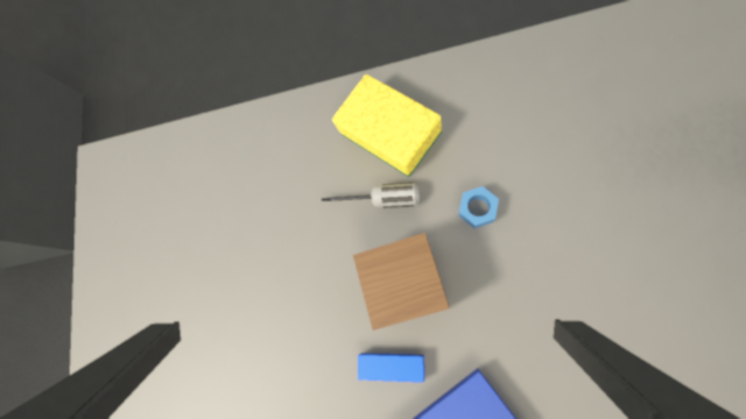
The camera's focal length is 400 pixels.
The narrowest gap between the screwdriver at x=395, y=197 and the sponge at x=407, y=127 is 0.010 meters.
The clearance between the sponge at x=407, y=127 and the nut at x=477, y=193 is 0.054 meters.
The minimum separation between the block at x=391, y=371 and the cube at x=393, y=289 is 0.023 meters.
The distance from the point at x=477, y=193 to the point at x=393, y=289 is 0.121 meters.
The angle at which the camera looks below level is 73 degrees.
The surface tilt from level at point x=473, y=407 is 0 degrees.
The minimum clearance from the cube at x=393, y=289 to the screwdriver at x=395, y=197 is 0.037 meters.
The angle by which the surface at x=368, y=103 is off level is 0 degrees.
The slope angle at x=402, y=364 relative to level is 0 degrees.
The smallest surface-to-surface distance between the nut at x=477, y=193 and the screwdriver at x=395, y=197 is 0.038 meters.
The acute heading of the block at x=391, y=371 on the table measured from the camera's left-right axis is 0 degrees.
